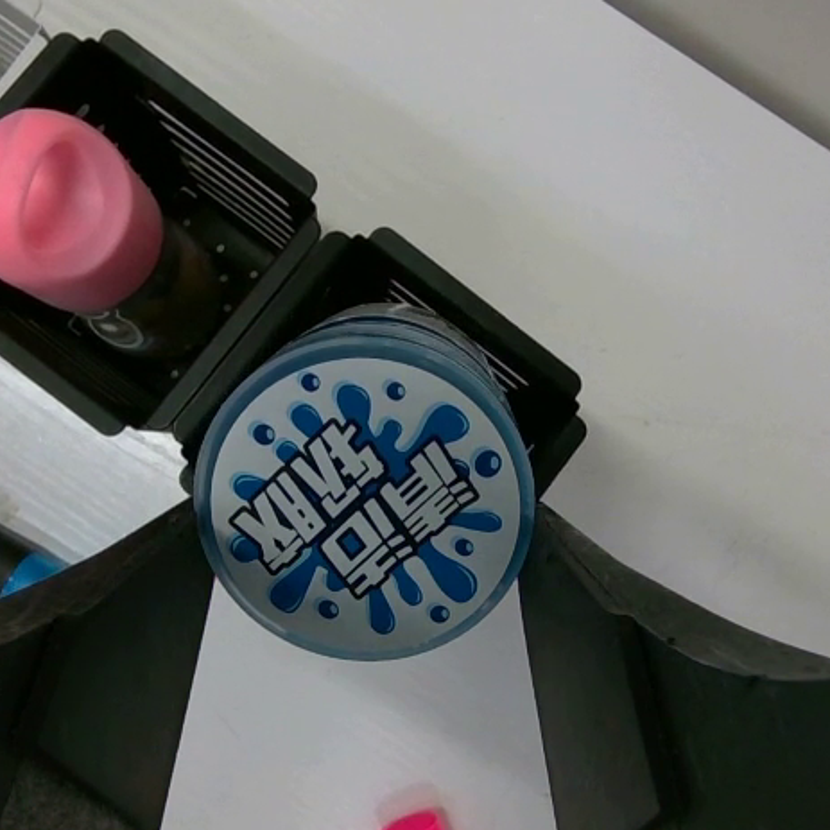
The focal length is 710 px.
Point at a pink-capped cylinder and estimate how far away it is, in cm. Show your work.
Pixel: (51, 207)
Opposite edges: (35, 294), (144, 185)
Apparent span = sqrt((144 - 35)^2 + (294 - 185)^2) = 154 px
Actual span: about 3.6 cm
Depth = focal length * actual span / apparent span = 710 * 3.6 / 154 = 16.6 cm
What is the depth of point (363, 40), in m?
0.295
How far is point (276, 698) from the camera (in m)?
0.280
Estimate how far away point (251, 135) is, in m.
0.180
